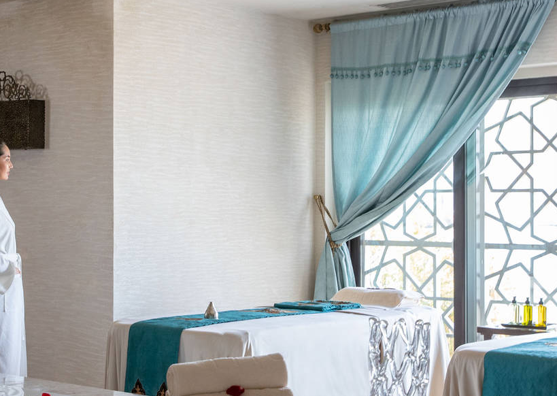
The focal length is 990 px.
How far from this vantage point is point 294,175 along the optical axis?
6.48m

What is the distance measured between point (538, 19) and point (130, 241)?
8.44 feet

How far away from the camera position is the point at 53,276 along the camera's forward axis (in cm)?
552

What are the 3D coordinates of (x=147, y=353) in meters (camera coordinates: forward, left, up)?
(4.39, 0.58, -0.70)

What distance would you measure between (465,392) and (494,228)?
2492 mm

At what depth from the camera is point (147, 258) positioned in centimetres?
544

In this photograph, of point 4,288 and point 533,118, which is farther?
point 533,118

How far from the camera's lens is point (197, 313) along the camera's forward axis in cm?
555

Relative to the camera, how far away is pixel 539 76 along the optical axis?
19.3ft

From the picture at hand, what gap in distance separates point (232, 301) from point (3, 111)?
1764mm

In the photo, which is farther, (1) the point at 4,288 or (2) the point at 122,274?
(2) the point at 122,274

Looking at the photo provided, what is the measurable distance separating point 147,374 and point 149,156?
1496 mm

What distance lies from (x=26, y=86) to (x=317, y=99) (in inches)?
79.3

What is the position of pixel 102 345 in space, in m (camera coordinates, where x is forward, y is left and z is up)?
(5.27, 0.95, -0.80)

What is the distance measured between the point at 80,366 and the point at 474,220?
2498 mm

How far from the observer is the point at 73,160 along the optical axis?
543 cm

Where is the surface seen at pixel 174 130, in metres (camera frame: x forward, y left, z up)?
(5.62, 0.59, 0.38)

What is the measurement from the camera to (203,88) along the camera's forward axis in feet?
19.0

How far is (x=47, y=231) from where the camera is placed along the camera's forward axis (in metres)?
5.55

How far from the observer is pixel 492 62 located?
5796 millimetres
